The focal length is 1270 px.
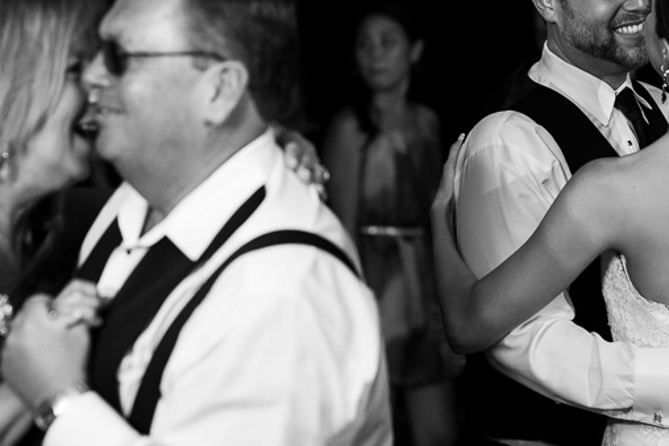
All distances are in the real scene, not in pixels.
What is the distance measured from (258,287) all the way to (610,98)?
126cm

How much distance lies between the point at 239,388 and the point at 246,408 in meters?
0.03

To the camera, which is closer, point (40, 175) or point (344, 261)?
point (344, 261)

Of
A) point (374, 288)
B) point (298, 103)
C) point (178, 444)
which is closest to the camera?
point (178, 444)

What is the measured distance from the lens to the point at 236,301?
1.55 metres

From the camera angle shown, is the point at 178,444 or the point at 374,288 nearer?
the point at 178,444

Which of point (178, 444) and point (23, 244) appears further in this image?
point (23, 244)

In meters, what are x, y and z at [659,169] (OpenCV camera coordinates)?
(0.54, -0.09, 2.09)

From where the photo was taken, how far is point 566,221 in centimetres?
209

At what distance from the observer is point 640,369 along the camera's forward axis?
217 centimetres

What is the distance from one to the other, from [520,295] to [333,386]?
26.9 inches

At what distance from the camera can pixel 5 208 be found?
206 cm

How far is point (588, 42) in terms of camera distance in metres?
2.54

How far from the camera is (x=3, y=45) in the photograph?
2007 mm

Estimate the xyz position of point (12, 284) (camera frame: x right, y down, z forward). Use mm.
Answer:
(-516, 99, 2052)

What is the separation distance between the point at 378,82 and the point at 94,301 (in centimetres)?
343

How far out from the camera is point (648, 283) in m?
2.16

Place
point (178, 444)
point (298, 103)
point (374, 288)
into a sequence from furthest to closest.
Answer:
point (374, 288) > point (298, 103) > point (178, 444)

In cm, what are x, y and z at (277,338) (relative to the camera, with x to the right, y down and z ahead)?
(-7, 14, 153)

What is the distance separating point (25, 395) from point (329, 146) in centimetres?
350

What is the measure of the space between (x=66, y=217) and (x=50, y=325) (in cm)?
60

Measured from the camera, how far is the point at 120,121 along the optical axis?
178 cm

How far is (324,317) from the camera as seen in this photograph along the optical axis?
1591mm
